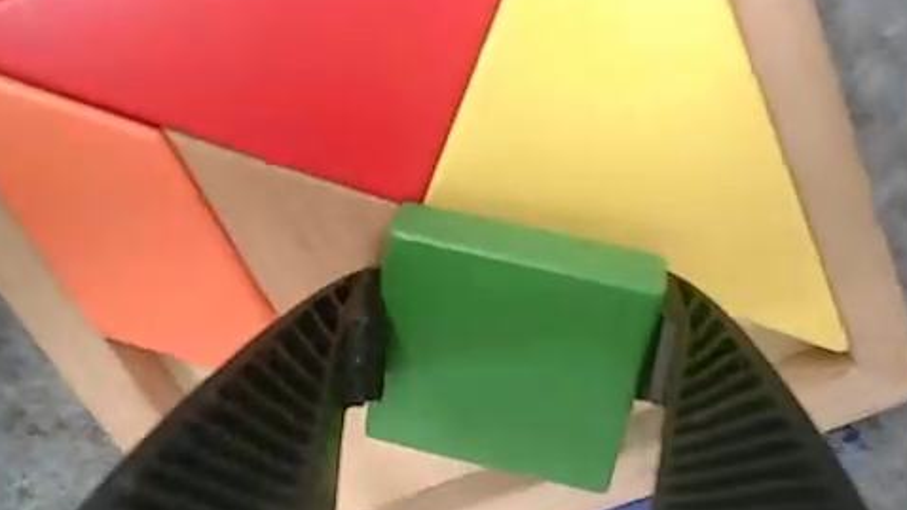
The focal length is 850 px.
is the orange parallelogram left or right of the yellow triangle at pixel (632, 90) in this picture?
left
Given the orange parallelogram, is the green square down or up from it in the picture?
down
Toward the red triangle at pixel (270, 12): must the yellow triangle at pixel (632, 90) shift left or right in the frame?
left
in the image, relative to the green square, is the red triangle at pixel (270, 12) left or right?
left
